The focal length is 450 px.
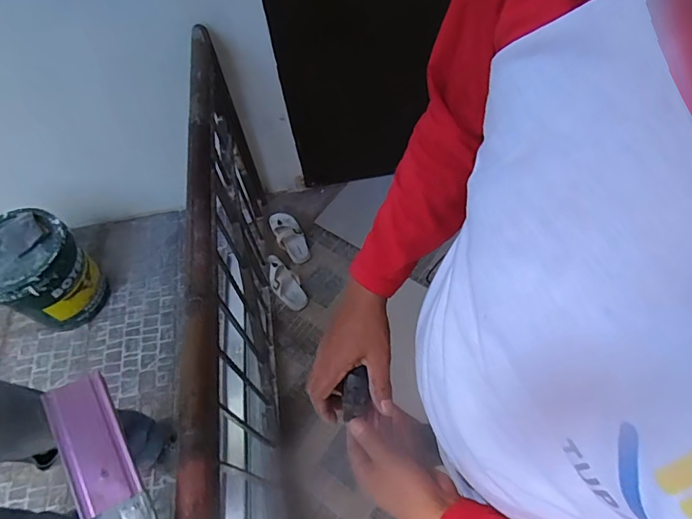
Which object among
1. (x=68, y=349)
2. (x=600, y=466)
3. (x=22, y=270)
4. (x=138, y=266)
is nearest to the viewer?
(x=600, y=466)

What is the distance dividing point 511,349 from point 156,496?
1.421 metres

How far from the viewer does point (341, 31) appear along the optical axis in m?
1.668

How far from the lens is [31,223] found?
1413 millimetres

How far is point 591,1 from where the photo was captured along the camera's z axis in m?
0.208

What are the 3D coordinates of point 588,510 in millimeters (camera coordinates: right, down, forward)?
(150, 155, 280)

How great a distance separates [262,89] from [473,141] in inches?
57.28

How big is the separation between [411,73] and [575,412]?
1867 millimetres

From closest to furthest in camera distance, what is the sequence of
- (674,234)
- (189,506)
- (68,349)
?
(674,234)
(189,506)
(68,349)

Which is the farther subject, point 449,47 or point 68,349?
point 68,349

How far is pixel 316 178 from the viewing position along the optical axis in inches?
76.23

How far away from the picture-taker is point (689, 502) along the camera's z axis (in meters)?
0.190

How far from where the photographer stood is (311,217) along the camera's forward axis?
1849 mm

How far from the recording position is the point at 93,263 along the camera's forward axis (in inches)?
68.98

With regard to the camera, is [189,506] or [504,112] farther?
[189,506]

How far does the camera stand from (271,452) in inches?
50.74

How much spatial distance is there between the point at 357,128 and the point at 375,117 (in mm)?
93

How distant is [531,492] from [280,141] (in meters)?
1.578

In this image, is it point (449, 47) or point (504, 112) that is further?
point (449, 47)

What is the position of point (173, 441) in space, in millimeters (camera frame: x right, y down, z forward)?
(-512, 540, 1352)

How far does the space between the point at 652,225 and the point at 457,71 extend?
267 millimetres

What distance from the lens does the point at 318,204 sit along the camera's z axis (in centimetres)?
190.0

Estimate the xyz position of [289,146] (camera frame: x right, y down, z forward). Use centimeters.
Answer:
(-22.1, -44.0, 176.8)
